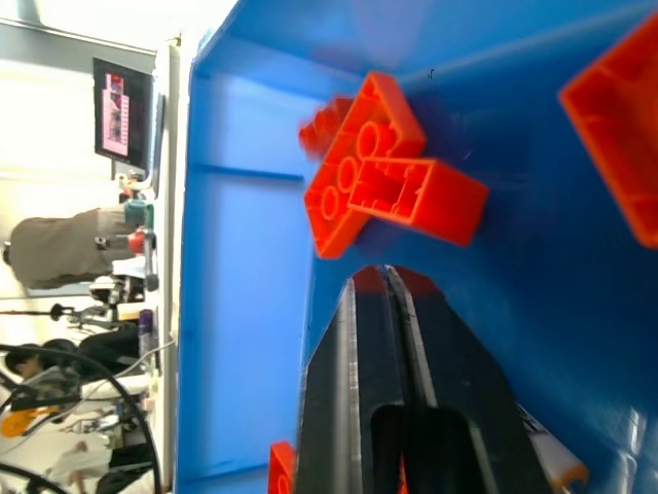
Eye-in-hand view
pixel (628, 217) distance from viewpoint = 7 cm.
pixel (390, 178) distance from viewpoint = 12 cm.
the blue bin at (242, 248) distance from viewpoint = 19 cm.
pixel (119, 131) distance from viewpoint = 131 cm.
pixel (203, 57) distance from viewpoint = 16 cm.
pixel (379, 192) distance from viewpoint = 13 cm.
